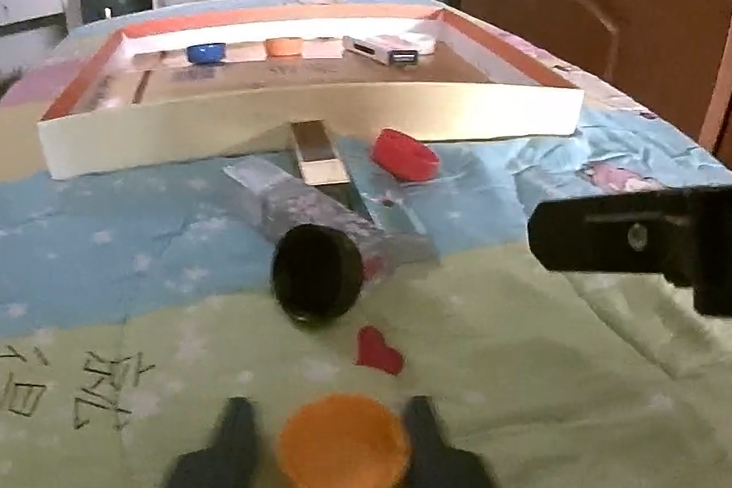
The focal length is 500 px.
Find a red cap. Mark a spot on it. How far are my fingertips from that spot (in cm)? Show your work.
Where the fingertips would meet: at (330, 412), depth ≈ 13.1 cm
Red cap: at (402, 155), depth ≈ 21.4 cm
Ahead = object depth − fingertip depth = 21.4 − 13.1 = 8.3 cm
Right of the fingertips ≈ 3.2 cm
Down from the fingertips ≈ -9.1 cm
Distance = √(ahead² + right² + down²) = √(8.3² + 3.2² + (-9.1)²) = 12.7 cm
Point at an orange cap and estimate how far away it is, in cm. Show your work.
Position in the image: (343, 454)
Edges: (285, 481), (404, 428)
Span in pixels = √((404 − 285)² + (481 − 428)²) = 130 px
Physical span ≈ 3.0 cm
Distance = focal length × physical span / span in pixels = 500 × 3.0 / 130 = 11.5 cm
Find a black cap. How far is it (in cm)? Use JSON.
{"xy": [317, 275], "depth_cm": 15.1}
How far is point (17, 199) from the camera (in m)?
0.211
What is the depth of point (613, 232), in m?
0.100
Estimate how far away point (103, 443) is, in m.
0.120
